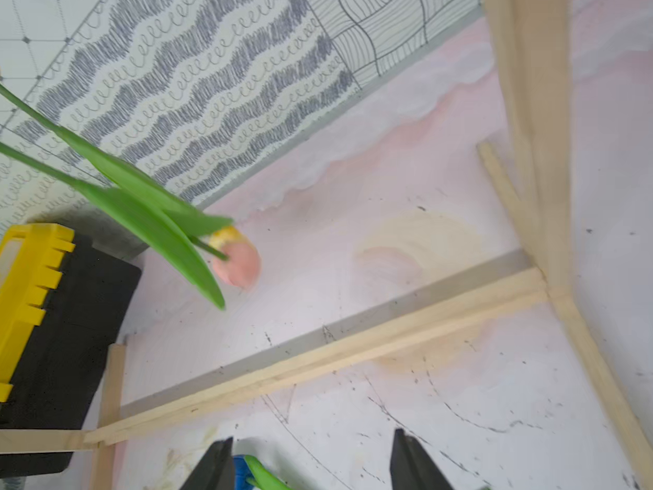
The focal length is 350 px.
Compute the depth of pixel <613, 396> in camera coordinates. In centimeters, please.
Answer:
22.0 cm
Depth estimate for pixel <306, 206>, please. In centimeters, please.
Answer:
46.2 cm
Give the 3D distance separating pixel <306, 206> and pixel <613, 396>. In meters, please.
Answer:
0.341 m
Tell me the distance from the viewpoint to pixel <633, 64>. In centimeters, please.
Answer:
31.4 cm
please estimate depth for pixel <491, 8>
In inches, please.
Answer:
4.0 in
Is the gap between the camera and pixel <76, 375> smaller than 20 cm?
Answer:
no
